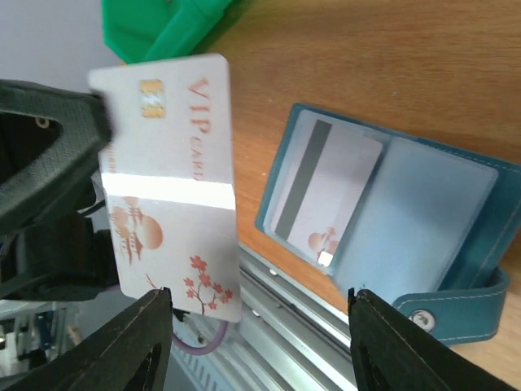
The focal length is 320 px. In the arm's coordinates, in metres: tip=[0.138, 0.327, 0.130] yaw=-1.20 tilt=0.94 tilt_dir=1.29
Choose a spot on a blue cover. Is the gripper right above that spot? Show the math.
Blue cover: at (466, 307)
Going straight down, the gripper lands at: (398, 269)
Offset right in the image ≈ 0.036 m
Offset up in the image ≈ -0.006 m
Image right, in the arm's axes = (cos(yaw), sin(yaw)) = (cos(-1.20), sin(-1.20)) = (0.362, -0.932)
Image up, in the arm's axes = (-sin(yaw), cos(yaw)) = (0.932, 0.362)
Move = offset right × image right + offset up × image up = 0.036 × (0.362, -0.932) + (-0.006) × (0.932, 0.362) = (0.007, -0.036) m
Target = tip + move = (0.138, 0.327) + (0.007, -0.036) = (0.145, 0.291) m
Length of the move = √(0.007² + (-0.036)²) = 0.037 m
Lined up (within 0.02 m)? 0.037 ≥ 0.02, so no
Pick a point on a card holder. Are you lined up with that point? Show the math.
Card holder: at (409, 219)
Going straight down, the gripper lands at: (398, 269)
Offset right in the image ≈ 0.005 m
Offset up in the image ≈ 0.025 m
Image right, in the arm's axes = (cos(yaw), sin(yaw)) = (cos(-1.20), sin(-1.20)) = (0.362, -0.932)
Image up, in the arm's axes = (-sin(yaw), cos(yaw)) = (0.932, 0.362)
Move = offset right × image right + offset up × image up = 0.005 × (0.362, -0.932) + 0.025 × (0.932, 0.362) = (0.025, 0.004) m
Target = tip + move = (0.138, 0.327) + (0.025, 0.004) = (0.163, 0.331) m
Length of the move = √(0.025² + 0.004²) = 0.025 m
Lined up (within 0.02 m)? 0.025 ≥ 0.02, so no
